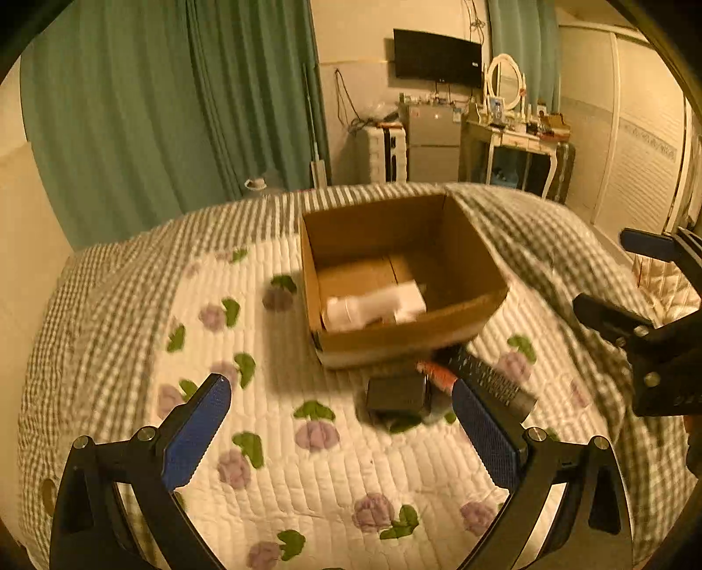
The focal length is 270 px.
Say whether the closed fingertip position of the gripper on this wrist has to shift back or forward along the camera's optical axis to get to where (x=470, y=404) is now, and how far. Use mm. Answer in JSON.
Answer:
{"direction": "back", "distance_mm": 40}

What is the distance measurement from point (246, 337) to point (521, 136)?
216.0cm

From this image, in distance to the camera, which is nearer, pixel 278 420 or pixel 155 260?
pixel 278 420

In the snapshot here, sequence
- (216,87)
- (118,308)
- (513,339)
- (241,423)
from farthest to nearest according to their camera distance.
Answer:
(216,87) > (118,308) > (513,339) > (241,423)

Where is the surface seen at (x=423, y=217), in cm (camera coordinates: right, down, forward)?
(12.4, -12.4, 37.8)

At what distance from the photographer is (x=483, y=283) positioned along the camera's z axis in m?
0.302

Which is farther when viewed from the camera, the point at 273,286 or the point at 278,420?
the point at 273,286

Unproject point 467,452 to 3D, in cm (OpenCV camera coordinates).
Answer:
(13.9, 16.8, 23.9)

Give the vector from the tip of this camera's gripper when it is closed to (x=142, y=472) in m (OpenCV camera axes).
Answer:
(-0.053, 0.012, -0.084)

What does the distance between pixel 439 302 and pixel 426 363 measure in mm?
108

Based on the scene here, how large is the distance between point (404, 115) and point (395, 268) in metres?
1.584

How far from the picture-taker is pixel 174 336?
12.35 inches

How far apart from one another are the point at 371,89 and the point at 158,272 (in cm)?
196.8

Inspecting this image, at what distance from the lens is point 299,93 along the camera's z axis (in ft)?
5.219

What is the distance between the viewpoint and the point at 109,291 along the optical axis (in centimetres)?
37.0

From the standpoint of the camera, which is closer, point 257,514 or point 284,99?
point 257,514

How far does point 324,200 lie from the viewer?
0.553 m

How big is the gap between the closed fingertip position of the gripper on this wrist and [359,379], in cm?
20.2

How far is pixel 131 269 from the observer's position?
0.428 m

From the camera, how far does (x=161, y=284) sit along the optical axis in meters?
0.398

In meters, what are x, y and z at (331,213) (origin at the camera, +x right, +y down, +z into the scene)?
(-0.012, -0.116, 0.348)

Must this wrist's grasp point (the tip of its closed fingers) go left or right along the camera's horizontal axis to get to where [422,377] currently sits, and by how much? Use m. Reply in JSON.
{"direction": "right", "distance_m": 0.085}

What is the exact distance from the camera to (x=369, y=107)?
1.561 metres

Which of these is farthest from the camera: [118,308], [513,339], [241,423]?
[118,308]

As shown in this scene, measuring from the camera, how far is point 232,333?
350mm

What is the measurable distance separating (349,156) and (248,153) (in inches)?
32.26

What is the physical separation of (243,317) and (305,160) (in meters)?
1.988
